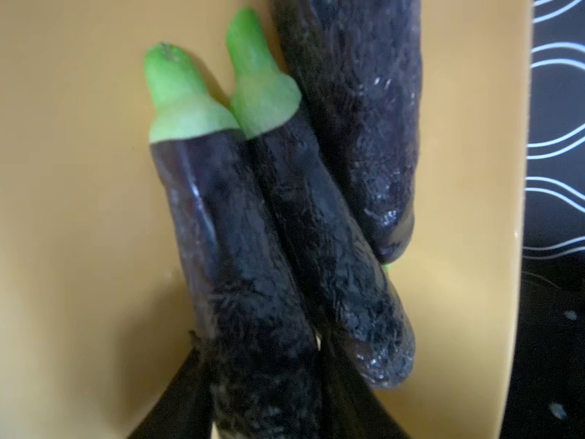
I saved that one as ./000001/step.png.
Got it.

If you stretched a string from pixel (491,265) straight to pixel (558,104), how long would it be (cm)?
About 13.3 cm
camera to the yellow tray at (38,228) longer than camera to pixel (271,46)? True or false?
False
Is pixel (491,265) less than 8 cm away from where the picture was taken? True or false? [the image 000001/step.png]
False
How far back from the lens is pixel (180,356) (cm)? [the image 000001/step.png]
About 8.4 cm
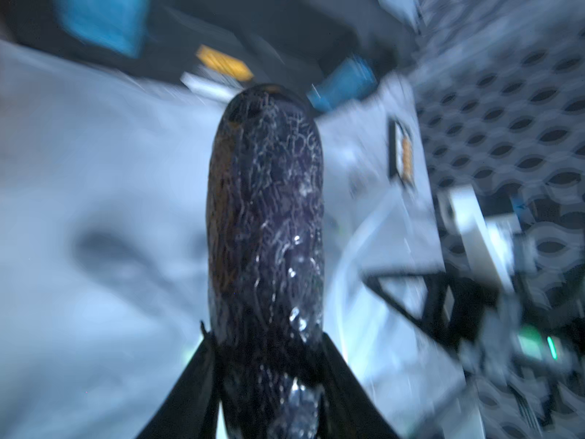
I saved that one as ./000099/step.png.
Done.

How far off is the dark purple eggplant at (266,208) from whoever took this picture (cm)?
About 7.3 cm
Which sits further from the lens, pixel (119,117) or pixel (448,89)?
Pixel (448,89)
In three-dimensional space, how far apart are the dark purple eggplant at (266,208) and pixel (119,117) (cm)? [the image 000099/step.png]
About 25.2 cm
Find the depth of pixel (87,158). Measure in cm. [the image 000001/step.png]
About 5.7 cm
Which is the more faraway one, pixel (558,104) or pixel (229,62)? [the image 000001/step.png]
Pixel (558,104)
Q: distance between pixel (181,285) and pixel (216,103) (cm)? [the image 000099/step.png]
About 21.4 cm
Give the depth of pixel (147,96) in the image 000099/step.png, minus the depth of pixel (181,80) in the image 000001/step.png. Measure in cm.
19.0 cm
